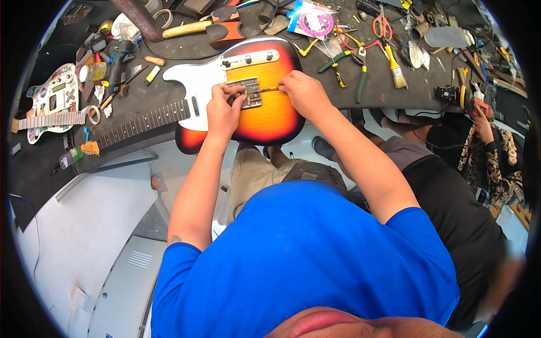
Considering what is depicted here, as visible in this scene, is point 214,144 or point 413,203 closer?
point 413,203

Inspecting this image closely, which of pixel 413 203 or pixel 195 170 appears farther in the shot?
pixel 195 170

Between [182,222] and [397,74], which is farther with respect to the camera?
[397,74]

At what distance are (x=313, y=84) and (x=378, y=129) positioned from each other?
1.241m

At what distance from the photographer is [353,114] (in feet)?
3.996

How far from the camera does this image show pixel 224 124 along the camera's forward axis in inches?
14.76

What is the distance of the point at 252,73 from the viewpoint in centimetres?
40.1

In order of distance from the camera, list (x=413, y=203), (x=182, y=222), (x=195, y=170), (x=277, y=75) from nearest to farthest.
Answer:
(x=413, y=203) → (x=182, y=222) → (x=195, y=170) → (x=277, y=75)

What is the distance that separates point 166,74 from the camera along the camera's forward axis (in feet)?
1.225

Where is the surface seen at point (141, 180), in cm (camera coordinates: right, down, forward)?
(-119.6, 11.7, 123.4)

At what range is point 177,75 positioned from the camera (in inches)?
14.89

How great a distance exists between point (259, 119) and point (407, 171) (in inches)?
20.18

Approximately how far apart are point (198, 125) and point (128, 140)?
32.6 centimetres

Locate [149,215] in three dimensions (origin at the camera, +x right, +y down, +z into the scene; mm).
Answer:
(-1231, 472, 1350)

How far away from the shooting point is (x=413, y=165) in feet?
1.467

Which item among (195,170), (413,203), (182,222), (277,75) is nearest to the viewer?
(413,203)

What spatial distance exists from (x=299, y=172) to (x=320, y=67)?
331 mm

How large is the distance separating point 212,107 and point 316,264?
0.362m

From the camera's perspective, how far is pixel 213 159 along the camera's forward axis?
376 mm

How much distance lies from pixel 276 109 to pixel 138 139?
49.5cm

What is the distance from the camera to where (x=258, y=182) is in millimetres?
580

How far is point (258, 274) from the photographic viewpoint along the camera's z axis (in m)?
0.188

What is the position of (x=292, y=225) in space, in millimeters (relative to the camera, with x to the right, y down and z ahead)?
(31, 92, 269)
